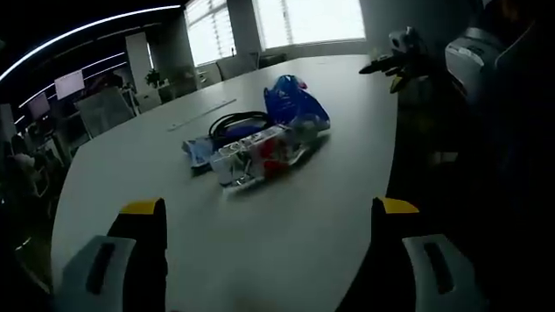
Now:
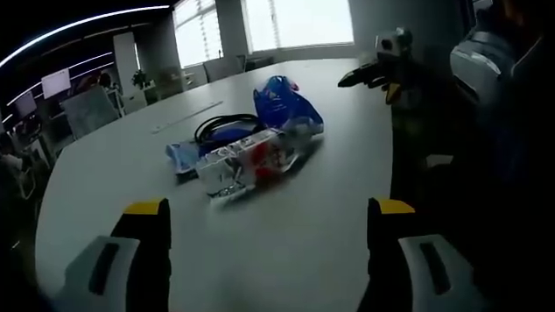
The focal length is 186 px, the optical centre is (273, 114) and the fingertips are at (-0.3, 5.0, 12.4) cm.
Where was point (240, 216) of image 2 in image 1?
[249, 205]
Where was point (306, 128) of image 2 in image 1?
[313, 124]
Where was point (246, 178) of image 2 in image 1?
[255, 170]
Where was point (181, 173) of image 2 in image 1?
[196, 166]
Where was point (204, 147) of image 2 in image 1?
[218, 142]
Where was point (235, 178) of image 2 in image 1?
[245, 170]
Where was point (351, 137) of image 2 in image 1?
[357, 132]
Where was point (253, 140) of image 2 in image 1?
[262, 136]
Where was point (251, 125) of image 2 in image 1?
[262, 122]
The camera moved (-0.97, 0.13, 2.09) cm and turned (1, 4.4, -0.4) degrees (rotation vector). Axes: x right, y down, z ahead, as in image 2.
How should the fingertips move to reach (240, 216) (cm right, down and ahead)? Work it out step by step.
In image 1: (249, 205)
Lens distortion: too large to triangulate
Depth ≈ 18.5 cm
Right of the camera ≈ -3.8 cm
Down from the camera ≈ 11.6 cm
From the fingertips = (right, down, depth) - fingertips = (-3.8, 11.6, 18.5) - (-0.3, 5.0, 12.4) = (-3.5, 6.6, 6.1) cm
Would the fingertips close on that exact spot? no
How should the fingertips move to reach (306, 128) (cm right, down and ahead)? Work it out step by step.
In image 1: (313, 124)
Lens distortion: small
With the camera's turn undone = (313, 124) rotated by (-1, -4.4, 0.4) degrees = (298, 127)
Disparity in x = 298 - 306 = -8 px, too small to triangulate
Depth ≈ 28.8 cm
Right of the camera = (x - centre x) · depth / focal length = (306 - 273) · 28.8 / 186 = 5.1 cm
Down from the camera = (y - centre y) · depth / focal length = (128 - 114) · 28.8 / 186 = 2.2 cm
From the fingertips = (right, down, depth) - fingertips = (5.1, 2.2, 28.8) - (-0.3, 5.0, 12.4) = (5.4, -2.8, 16.4) cm
Would the fingertips close on that exact spot? no
